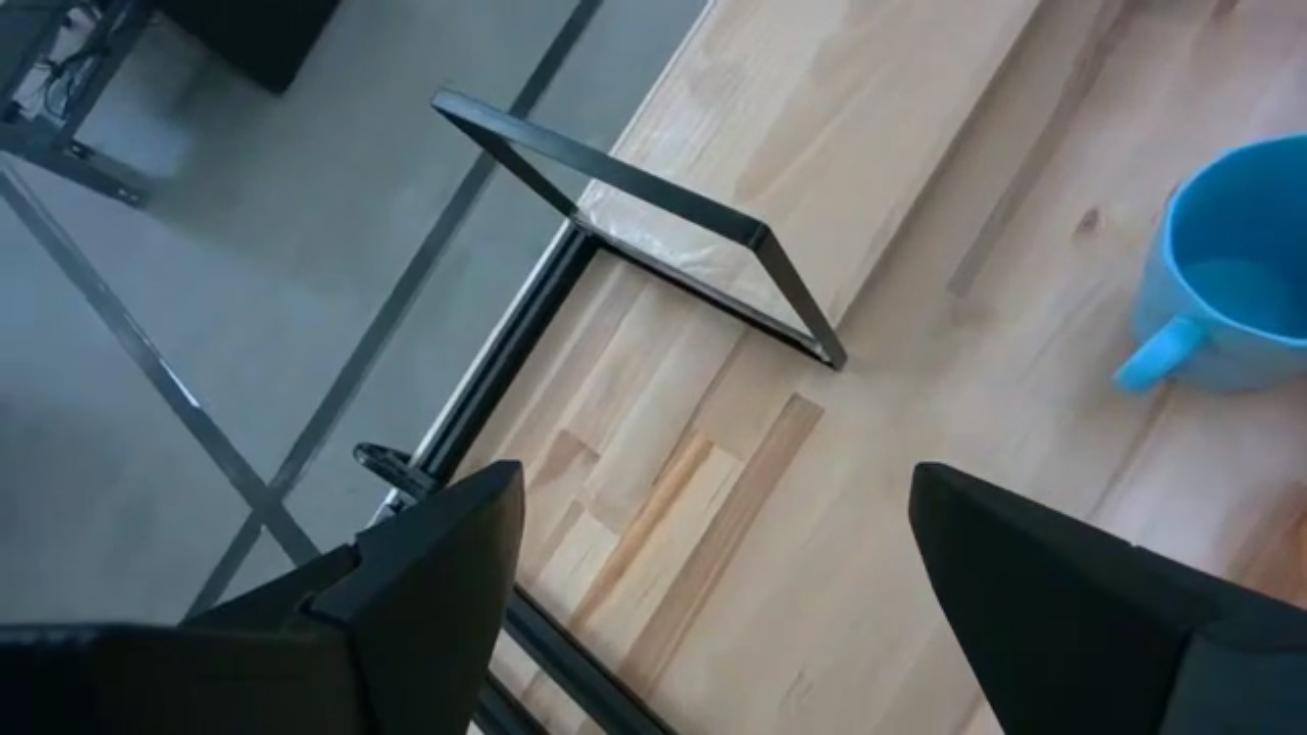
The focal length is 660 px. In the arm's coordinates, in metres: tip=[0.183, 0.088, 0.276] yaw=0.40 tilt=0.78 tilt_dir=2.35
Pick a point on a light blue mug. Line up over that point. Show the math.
Light blue mug: pixel (1222, 288)
Going straight down, the gripper lands at: (860, 583)
Error right in the picture ~ 0.189 m
Error up in the picture ~ 0.133 m
Picture right, in the arm's axes = (cos(yaw), sin(yaw)) = (cos(0.40), sin(0.40)) = (0.921, 0.389)
Picture up, in the arm's axes = (-sin(yaw), cos(yaw)) = (-0.389, 0.921)
Move = error right * picture right + error up * picture up = 0.189 * (0.921, 0.389) + 0.133 * (-0.389, 0.921) = (0.122, 0.196) m
Goal = tip + move = (0.183, 0.088) + (0.122, 0.196) = (0.305, 0.284) m
Length of the move = sqrt(0.122**2 + 0.196**2) = 0.231 m
Lined up before moving (within 0.02 m)? 0.231 >= 0.02, so no
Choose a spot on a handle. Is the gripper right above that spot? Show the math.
Handle: pixel (1173, 346)
Going straight down, the gripper lands at: (860, 583)
Error right in the picture ~ 0.137 m
Error up in the picture ~ 0.082 m
Picture right, in the arm's axes = (cos(yaw), sin(yaw)) = (cos(0.40), sin(0.40)) = (0.921, 0.389)
Picture up, in the arm's axes = (-sin(yaw), cos(yaw)) = (-0.389, 0.921)
Move = error right * picture right + error up * picture up = 0.137 * (0.921, 0.389) + 0.082 * (-0.389, 0.921) = (0.094, 0.129) m
Goal = tip + move = (0.183, 0.088) + (0.094, 0.129) = (0.277, 0.217) m
Length of the move = sqrt(0.094**2 + 0.129**2) = 0.160 m
Lined up (within 0.02 m)? 0.160 >= 0.02, so no
